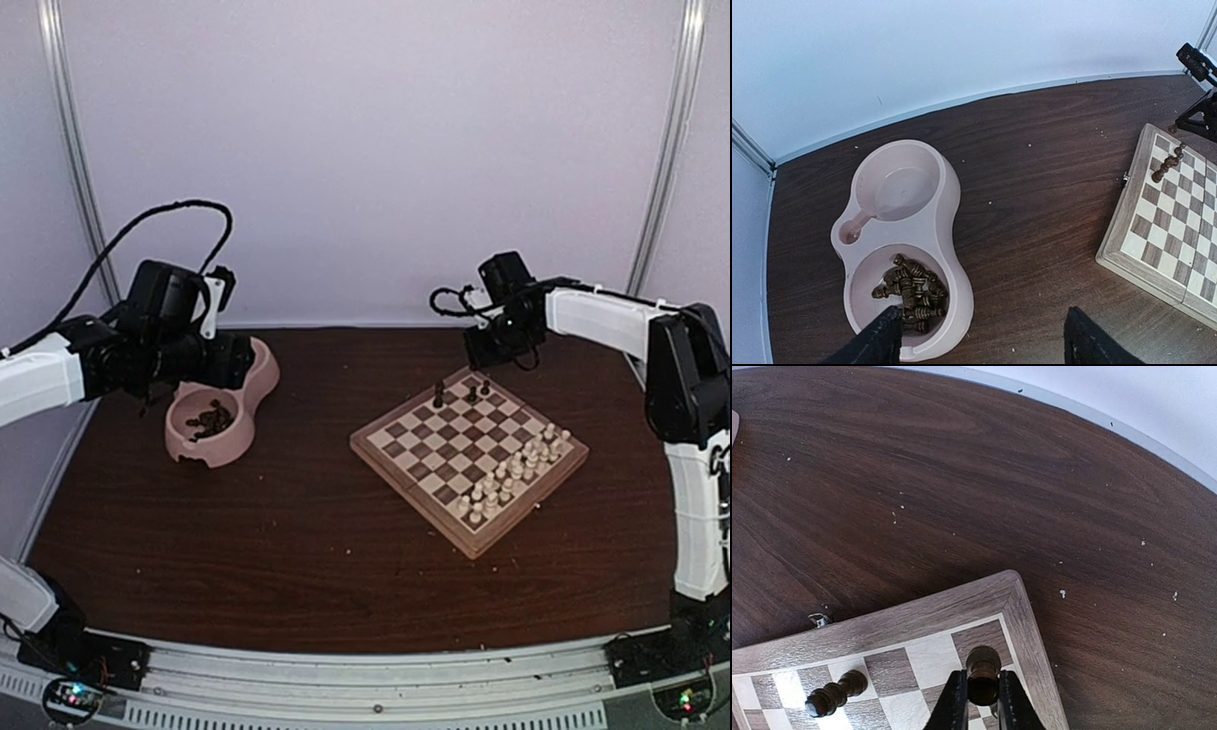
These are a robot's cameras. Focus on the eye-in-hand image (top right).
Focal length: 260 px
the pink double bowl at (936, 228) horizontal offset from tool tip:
left by 2 inches
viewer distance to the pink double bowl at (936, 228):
12 inches
